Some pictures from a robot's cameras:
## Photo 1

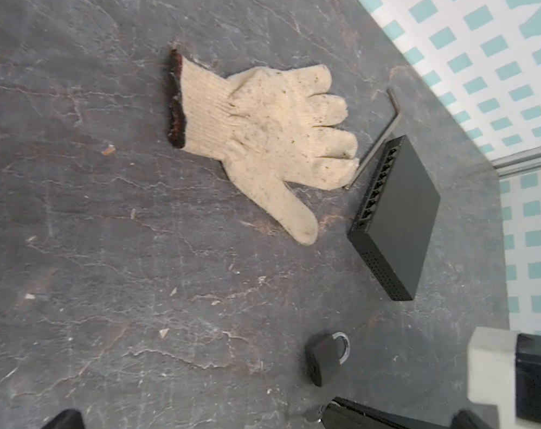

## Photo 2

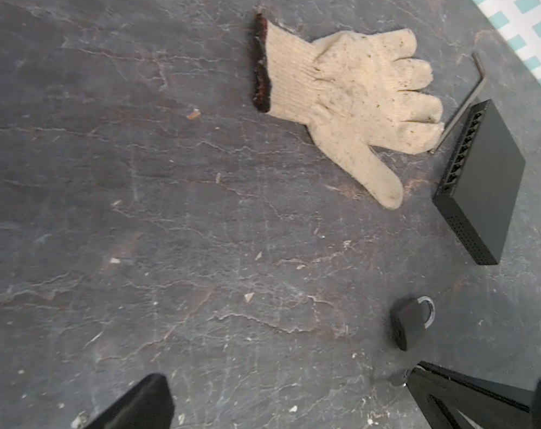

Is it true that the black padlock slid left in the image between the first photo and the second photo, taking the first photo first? no
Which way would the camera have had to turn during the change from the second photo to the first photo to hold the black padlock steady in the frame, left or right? left
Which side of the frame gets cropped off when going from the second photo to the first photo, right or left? left
